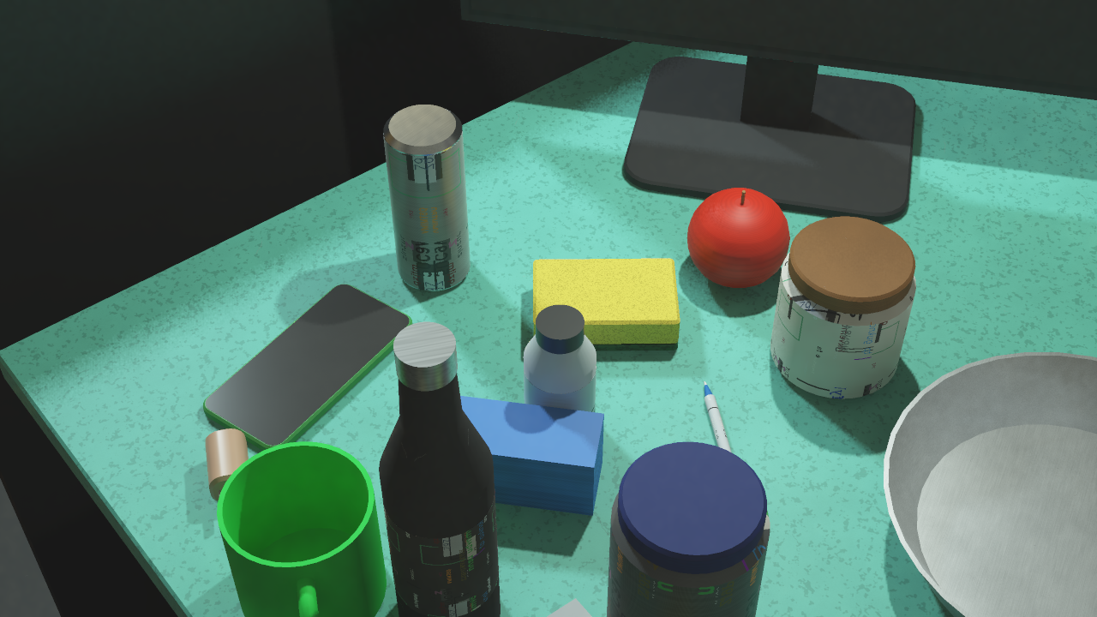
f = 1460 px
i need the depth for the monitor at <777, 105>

About 115.6 centimetres.

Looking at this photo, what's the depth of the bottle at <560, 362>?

About 89.3 centimetres.

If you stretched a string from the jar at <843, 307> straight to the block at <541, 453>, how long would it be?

About 21.2 centimetres.

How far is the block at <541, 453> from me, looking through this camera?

About 88.5 centimetres.

